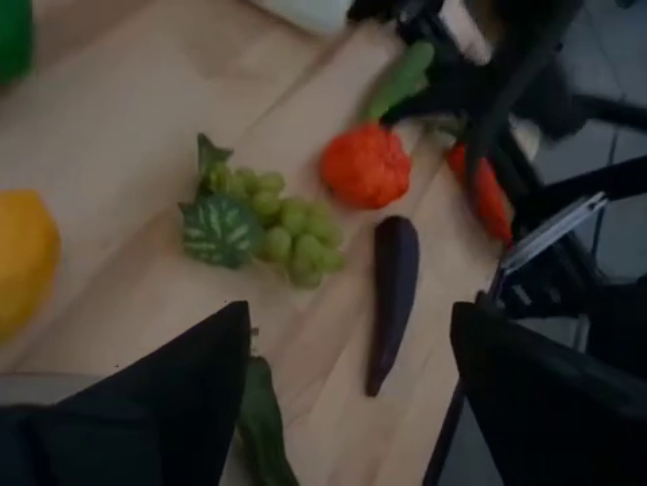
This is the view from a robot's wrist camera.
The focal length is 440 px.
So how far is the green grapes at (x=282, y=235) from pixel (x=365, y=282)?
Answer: Somewhere around 13.9 cm.
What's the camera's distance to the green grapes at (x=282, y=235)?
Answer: The green grapes at (x=282, y=235) sits about 29.5 cm away.
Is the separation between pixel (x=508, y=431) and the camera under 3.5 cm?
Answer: no
